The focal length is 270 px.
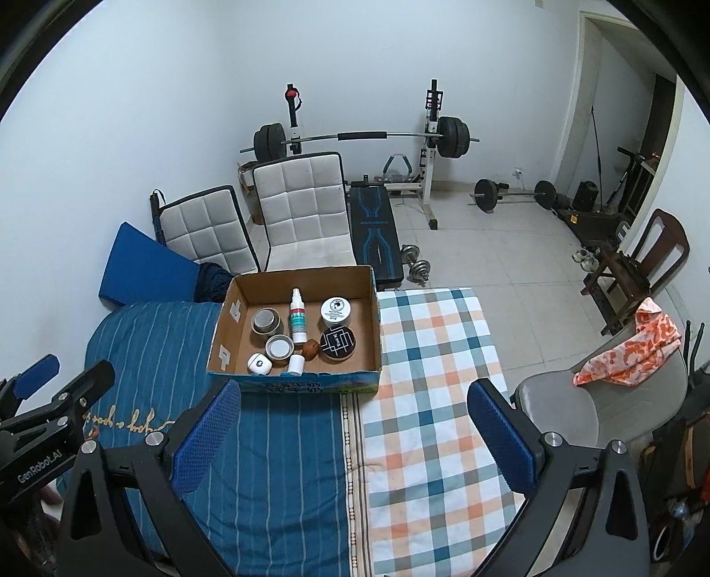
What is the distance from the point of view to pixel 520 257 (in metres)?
1.738

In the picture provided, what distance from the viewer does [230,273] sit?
115.9 centimetres

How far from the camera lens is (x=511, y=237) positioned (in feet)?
6.159

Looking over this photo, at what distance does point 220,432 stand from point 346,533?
453mm

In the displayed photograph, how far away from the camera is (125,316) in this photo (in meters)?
0.622

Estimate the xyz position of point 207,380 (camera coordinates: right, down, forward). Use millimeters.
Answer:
(-337, 188, 550)

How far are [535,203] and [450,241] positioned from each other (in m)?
1.350

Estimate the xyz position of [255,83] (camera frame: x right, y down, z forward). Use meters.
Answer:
(-0.679, -1.516, 1.384)

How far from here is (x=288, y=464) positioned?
441 mm

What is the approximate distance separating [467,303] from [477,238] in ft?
4.794

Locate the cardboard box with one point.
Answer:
[374,310]

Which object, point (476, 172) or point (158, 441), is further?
point (476, 172)

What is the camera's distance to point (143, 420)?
18.61 inches

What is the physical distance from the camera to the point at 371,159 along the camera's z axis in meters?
1.972

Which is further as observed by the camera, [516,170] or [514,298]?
[516,170]

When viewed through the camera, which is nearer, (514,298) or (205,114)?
(205,114)

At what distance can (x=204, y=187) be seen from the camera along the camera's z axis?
1313 millimetres

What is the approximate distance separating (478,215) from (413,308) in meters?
1.817
